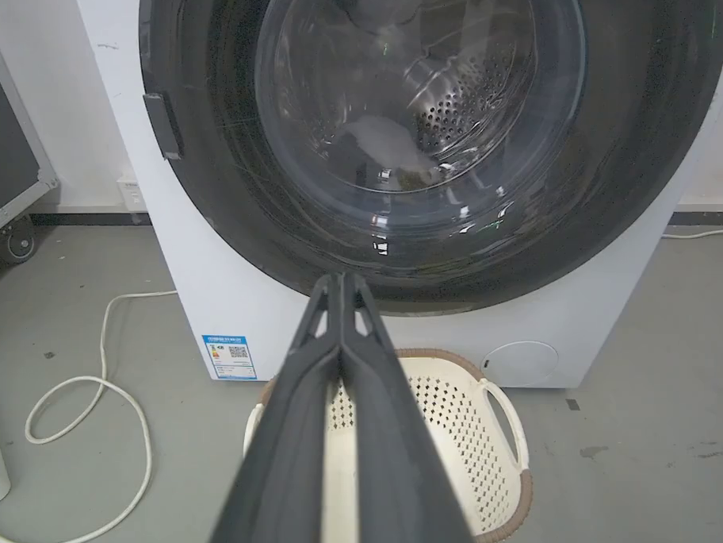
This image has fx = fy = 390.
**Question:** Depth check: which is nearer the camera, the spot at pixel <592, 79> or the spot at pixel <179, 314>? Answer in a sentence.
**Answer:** From the camera's viewpoint, the closer of the spot at pixel <592, 79> and the spot at pixel <179, 314> is the spot at pixel <592, 79>.

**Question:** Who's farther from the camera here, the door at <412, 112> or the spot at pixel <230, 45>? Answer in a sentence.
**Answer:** Comparing the door at <412, 112> with the spot at pixel <230, 45>, the object at greater depth is the door at <412, 112>.

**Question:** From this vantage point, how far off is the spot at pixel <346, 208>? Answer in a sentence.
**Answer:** The spot at pixel <346, 208> sits 46.6 cm from the camera.

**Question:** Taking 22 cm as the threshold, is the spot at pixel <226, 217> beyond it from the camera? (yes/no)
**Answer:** Yes.

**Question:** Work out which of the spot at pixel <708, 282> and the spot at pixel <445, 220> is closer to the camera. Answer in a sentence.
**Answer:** Between the spot at pixel <708, 282> and the spot at pixel <445, 220>, the one closer to the camera is the spot at pixel <445, 220>.

